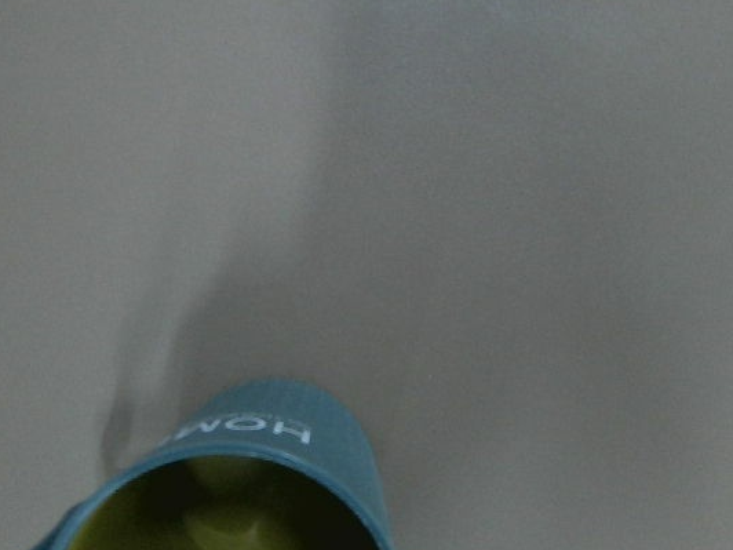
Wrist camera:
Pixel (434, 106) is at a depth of 237 mm.
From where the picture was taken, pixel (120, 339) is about 234 mm away.
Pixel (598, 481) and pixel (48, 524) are 206 mm apart.
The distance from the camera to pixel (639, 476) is 246 mm.
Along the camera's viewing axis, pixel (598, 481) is 245 mm out.
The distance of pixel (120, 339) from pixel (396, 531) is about 125 mm.
